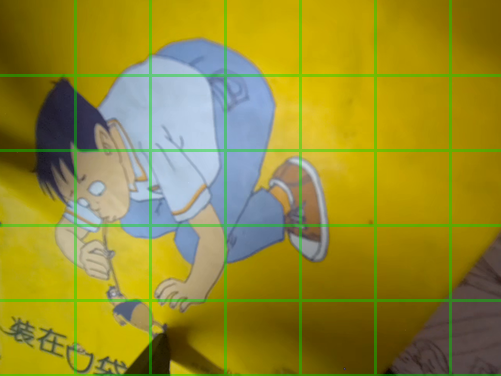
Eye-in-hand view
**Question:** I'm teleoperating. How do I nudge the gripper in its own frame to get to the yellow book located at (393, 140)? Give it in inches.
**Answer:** right: 1.1 inches, up: 2.9 inches, back: 0.5 inches

